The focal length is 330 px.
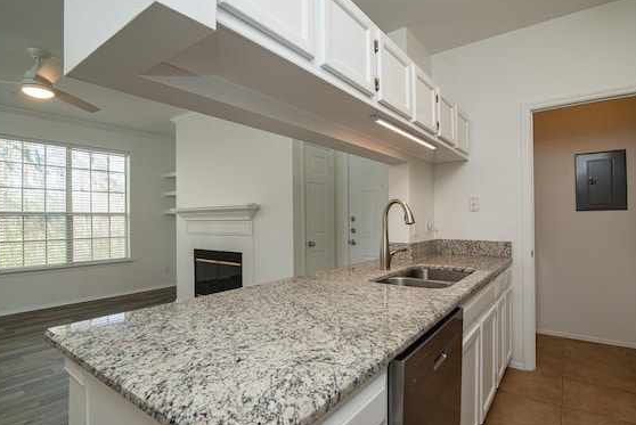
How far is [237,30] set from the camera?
0.85 m

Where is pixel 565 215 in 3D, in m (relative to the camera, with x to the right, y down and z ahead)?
(2.43, 0.04, 3.08)

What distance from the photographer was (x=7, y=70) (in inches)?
135

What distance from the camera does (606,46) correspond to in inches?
86.1

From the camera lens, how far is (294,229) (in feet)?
11.2

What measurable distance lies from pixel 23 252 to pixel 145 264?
156cm

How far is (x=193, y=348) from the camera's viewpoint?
2.70 feet

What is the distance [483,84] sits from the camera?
2658mm

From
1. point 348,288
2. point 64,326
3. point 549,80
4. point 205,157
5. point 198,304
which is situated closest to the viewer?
point 64,326

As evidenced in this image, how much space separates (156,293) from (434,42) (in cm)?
540

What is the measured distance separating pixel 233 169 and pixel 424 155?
98.6 inches

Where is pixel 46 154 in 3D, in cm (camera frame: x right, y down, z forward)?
(-384, -82, 485)

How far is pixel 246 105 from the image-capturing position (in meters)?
1.22

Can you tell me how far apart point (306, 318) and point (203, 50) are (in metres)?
0.85

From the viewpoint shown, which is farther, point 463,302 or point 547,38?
point 547,38

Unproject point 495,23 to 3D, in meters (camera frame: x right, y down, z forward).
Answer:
(1.34, -1.42, 2.41)

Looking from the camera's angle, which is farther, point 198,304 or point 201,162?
point 201,162

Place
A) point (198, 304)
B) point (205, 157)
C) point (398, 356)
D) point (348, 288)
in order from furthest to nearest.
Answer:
point (205, 157) > point (348, 288) > point (198, 304) > point (398, 356)

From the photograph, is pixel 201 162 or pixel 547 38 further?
pixel 201 162

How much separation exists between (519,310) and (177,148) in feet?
15.4

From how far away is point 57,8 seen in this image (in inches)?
95.5

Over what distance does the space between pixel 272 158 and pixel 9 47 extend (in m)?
2.40

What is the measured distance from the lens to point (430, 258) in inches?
98.3
